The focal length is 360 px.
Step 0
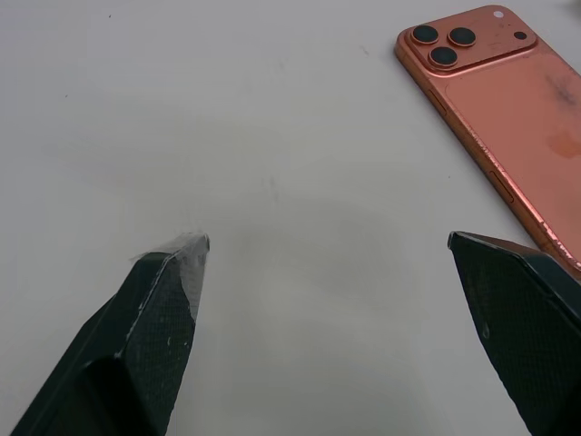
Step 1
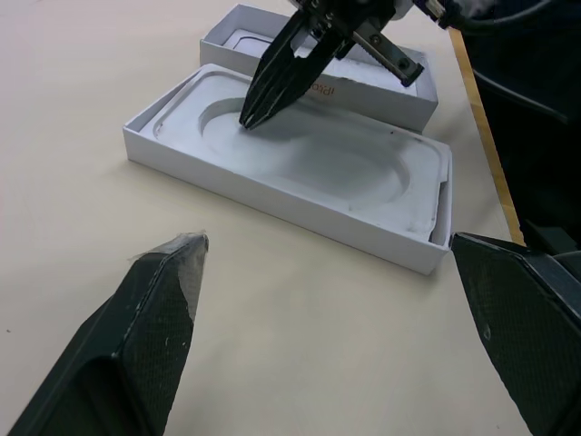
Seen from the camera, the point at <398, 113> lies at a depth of 0.26 meters.
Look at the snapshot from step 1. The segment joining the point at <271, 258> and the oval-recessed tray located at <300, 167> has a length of 0.06 meters.
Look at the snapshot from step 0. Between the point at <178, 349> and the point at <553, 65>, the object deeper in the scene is the point at <553, 65>.
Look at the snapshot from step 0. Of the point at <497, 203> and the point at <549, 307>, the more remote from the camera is the point at <497, 203>.
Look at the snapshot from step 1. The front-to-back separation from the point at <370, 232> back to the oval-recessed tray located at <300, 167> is 0.03 meters.
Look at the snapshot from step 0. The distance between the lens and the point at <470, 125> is 0.16 meters.
